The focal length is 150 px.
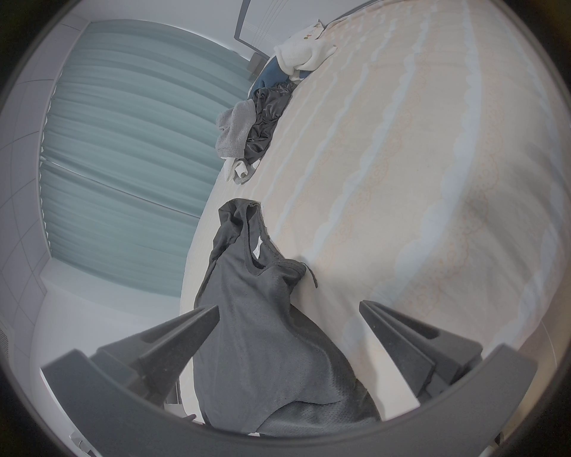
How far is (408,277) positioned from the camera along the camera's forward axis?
7.7cm

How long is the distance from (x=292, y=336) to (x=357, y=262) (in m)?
0.090

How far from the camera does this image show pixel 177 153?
1.222 m

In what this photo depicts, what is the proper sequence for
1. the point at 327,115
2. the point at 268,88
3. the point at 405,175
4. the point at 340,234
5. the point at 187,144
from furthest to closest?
the point at 187,144, the point at 268,88, the point at 327,115, the point at 340,234, the point at 405,175

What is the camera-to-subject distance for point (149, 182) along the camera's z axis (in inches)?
48.65

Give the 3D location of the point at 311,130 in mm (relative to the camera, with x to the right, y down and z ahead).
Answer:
(42, -153, 215)

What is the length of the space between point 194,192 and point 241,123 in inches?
58.17

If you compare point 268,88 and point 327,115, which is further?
point 268,88

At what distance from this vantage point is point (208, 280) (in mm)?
419

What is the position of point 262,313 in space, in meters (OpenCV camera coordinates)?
(-0.027, 0.103, 0.172)

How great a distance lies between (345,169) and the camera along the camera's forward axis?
0.468ft

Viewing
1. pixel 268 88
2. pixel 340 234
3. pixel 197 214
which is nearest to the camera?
pixel 340 234

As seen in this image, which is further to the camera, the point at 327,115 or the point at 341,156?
the point at 327,115

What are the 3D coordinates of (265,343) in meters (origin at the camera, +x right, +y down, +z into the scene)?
(-0.022, 0.130, 0.150)

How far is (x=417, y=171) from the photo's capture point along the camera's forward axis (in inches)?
3.37

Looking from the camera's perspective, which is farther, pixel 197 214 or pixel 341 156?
pixel 197 214

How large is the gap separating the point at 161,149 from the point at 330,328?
1.806 m

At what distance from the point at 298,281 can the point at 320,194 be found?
3.64 inches

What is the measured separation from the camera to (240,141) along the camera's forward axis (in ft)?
1.048

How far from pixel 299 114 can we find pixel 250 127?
129mm

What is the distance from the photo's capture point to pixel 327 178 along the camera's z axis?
160 mm

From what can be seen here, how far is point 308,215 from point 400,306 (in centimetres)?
12.1

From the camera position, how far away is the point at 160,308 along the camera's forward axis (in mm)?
1888
